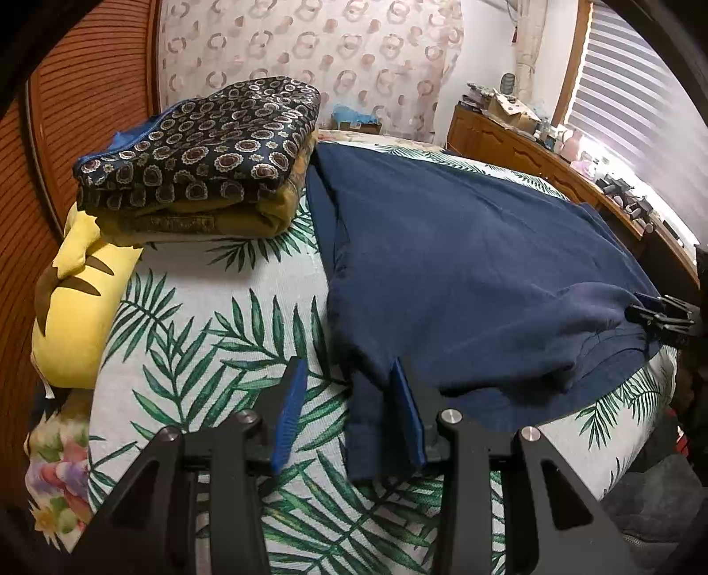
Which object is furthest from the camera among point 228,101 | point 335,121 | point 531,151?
point 335,121

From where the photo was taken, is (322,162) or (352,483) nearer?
(352,483)

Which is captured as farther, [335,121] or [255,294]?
[335,121]

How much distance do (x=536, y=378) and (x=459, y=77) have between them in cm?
249.2

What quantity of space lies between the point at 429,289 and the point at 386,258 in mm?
35

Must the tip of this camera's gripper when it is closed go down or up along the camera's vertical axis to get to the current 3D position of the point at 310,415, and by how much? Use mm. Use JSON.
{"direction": "down", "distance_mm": 20}

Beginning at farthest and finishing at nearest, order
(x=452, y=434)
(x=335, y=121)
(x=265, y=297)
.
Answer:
1. (x=335, y=121)
2. (x=265, y=297)
3. (x=452, y=434)

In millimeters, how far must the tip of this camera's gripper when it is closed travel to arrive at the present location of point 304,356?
24

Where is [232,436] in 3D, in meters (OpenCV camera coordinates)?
(-0.034, 0.040, 0.064)

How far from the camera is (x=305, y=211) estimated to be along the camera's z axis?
221 millimetres

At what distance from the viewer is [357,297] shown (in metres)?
0.15

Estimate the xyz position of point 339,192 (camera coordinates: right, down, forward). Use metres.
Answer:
(-0.011, -0.089, 0.228)

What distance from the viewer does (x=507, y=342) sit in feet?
0.45

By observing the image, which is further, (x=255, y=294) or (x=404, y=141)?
(x=404, y=141)

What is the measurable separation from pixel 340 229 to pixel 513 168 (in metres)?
1.79

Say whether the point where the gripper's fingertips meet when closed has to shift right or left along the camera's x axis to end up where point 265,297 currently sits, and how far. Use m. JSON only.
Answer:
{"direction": "left", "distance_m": 0.051}

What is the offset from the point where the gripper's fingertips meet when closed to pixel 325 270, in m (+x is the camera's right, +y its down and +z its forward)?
(-0.017, -0.050, 0.046)

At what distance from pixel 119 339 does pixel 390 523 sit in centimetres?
17.1

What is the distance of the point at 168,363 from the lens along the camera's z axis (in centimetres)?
11.6

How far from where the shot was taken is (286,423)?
0.08 m

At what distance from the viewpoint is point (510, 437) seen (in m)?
0.07

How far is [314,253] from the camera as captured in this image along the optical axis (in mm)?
187

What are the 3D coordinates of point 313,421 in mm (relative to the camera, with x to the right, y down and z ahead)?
(-17, 58, 113)

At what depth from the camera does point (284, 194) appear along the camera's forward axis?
16.3cm

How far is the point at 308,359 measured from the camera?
133 millimetres

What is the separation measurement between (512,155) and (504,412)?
187.2cm

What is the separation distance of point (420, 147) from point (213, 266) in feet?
4.86
